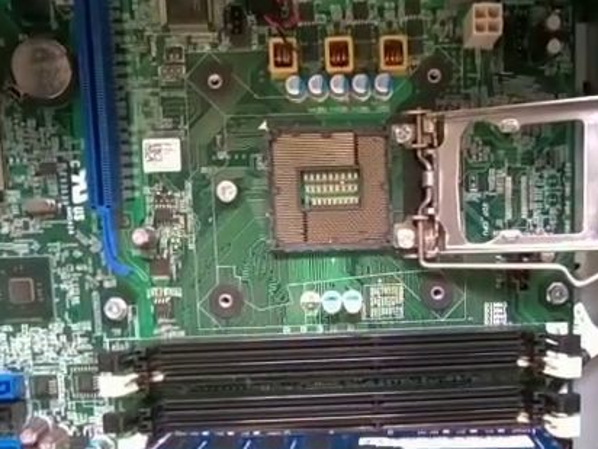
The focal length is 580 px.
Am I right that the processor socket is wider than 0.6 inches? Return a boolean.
True

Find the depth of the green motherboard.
8 inches.

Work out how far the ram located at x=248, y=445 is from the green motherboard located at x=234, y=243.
3 inches.

